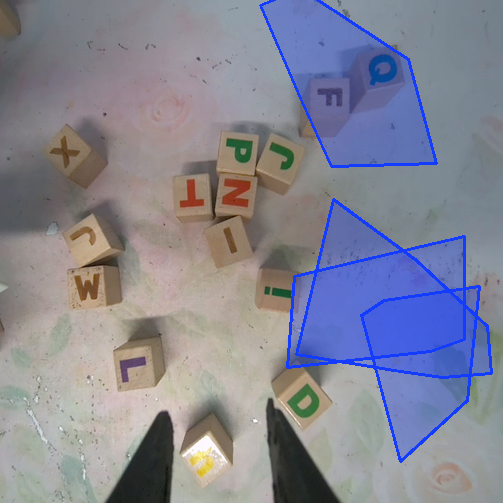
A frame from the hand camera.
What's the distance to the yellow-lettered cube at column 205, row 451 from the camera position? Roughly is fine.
209 millimetres
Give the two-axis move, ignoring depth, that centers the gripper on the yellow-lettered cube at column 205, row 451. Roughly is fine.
left by 6 millimetres / down by 124 millimetres
